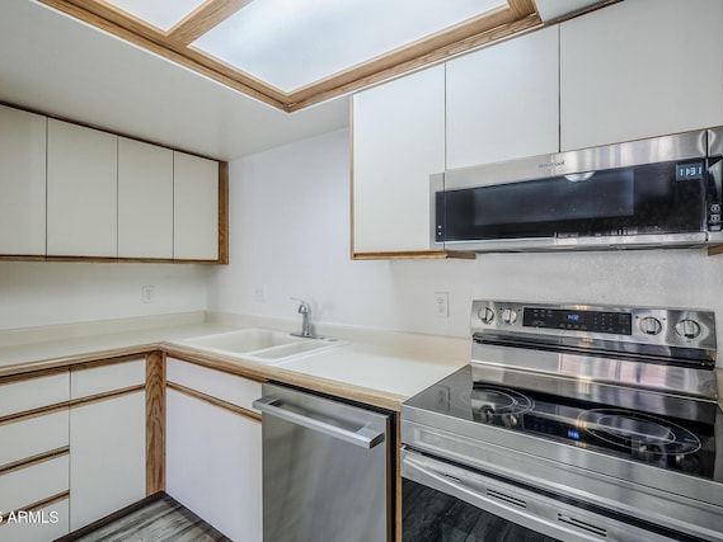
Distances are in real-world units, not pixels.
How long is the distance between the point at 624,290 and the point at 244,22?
5.29 ft

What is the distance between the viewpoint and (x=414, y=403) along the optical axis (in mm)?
1061

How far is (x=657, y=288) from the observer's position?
47.9 inches

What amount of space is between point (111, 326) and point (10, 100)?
1.30 m

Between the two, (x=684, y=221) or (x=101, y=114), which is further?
(x=101, y=114)

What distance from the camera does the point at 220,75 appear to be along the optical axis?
1.59 meters

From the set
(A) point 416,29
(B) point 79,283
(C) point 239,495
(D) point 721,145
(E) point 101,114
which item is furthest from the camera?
(B) point 79,283

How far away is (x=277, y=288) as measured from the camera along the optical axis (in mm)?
2420

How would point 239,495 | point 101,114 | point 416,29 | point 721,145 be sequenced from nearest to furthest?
point 721,145
point 416,29
point 239,495
point 101,114

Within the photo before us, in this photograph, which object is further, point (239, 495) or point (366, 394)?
point (239, 495)

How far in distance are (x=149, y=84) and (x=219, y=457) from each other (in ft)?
5.49

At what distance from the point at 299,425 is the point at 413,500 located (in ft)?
1.57

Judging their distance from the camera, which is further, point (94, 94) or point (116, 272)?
point (116, 272)

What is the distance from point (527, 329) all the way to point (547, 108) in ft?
2.41

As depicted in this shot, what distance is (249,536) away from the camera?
1612 millimetres

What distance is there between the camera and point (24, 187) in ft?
6.14

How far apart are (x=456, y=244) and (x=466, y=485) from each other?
0.74 metres

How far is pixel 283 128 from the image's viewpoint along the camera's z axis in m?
2.10

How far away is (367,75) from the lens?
1.57 meters

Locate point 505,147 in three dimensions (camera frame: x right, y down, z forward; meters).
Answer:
(0.48, -0.41, 1.24)

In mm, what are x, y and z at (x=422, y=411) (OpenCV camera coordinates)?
(167, 383, 1008)

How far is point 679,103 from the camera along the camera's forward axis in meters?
0.97

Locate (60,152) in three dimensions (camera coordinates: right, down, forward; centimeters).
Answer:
(-155, -61, 198)
